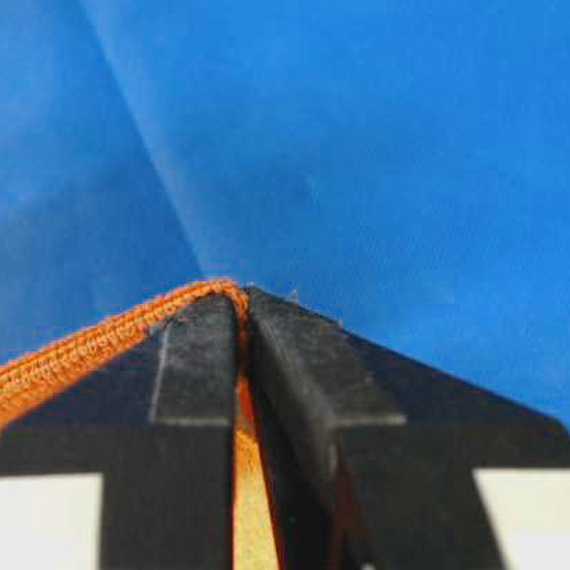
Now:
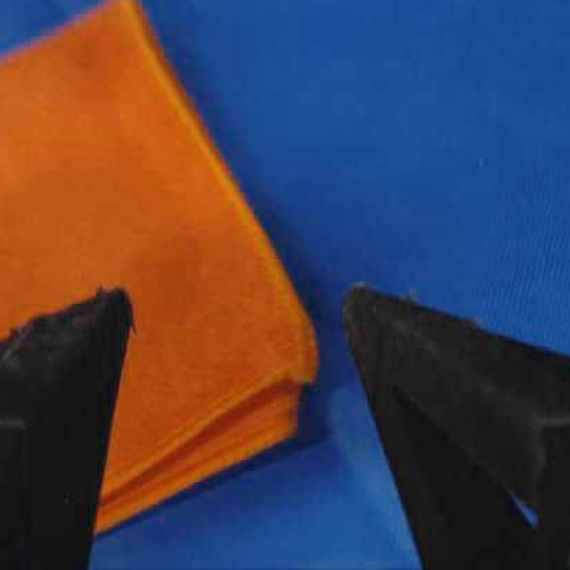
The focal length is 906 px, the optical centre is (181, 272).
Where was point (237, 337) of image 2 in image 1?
out of view
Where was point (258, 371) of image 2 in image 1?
out of view
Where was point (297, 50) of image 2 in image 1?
[373, 243]
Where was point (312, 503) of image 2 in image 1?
out of view
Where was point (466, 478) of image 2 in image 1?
on the gripper
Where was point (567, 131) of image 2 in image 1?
out of view
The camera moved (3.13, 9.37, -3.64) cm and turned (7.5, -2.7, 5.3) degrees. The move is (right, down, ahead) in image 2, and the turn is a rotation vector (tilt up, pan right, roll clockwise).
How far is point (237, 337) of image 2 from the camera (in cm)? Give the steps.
In image 1: out of view, so can't triangulate
Estimated depth ≈ 25.5 cm
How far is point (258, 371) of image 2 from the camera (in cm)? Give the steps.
In image 1: out of view, so can't triangulate
Estimated depth ≈ 25.1 cm
